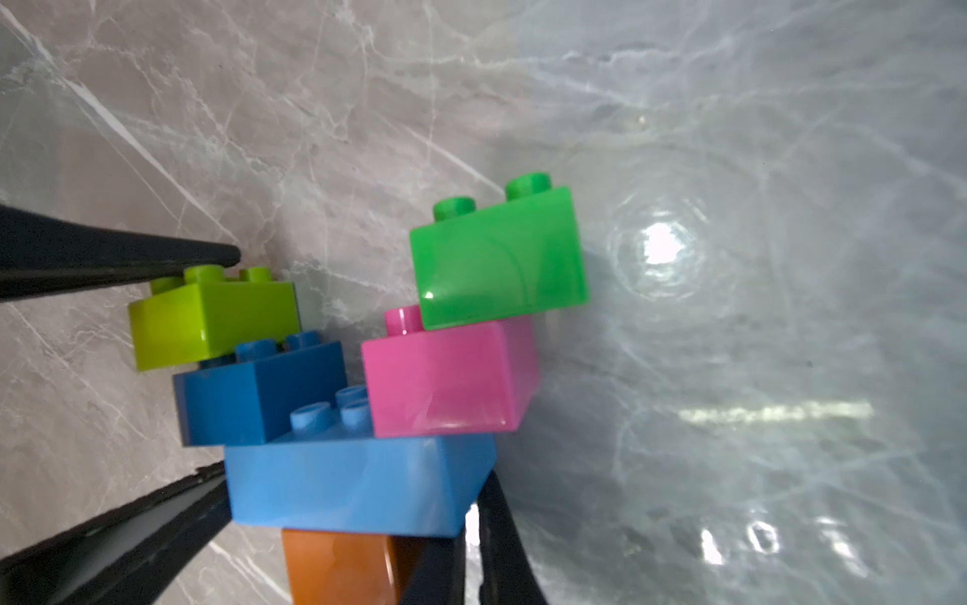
estimated width of the lime green brick at pixel column 206, row 311 (centimetres): 2.4
closest between the lime green brick at pixel column 206, row 311 and the pink brick at pixel column 455, row 379: pink brick
